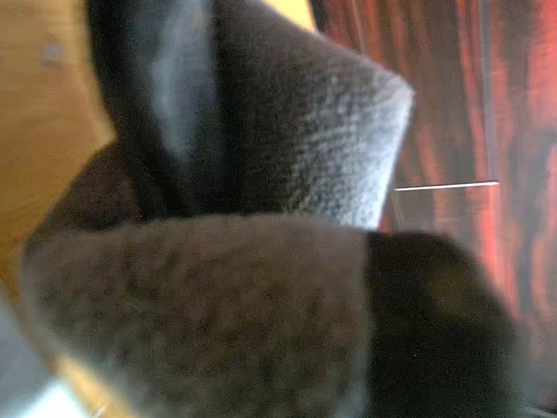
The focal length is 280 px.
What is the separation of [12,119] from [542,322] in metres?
0.58

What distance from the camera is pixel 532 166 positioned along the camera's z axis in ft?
1.02

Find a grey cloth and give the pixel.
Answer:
[219,295]

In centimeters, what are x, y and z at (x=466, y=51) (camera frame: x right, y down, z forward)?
(19.4, -15.2, 28.5)

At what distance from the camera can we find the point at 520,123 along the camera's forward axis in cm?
29.5

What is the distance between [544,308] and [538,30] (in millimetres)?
331

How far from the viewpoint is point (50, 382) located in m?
0.10

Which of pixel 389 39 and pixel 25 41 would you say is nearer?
pixel 25 41

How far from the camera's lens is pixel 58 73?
105mm

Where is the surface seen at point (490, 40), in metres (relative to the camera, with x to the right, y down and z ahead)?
(0.209, -0.155, 0.273)

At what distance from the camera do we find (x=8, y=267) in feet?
0.30

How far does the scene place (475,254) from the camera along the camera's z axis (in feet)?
1.29

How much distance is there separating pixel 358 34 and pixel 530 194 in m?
0.26

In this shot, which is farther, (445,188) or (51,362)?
(445,188)

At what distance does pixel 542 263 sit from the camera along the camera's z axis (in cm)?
35.7

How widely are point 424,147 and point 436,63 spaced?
92 millimetres

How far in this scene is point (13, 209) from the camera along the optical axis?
92 mm

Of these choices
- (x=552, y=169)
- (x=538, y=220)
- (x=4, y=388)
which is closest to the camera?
(x=4, y=388)
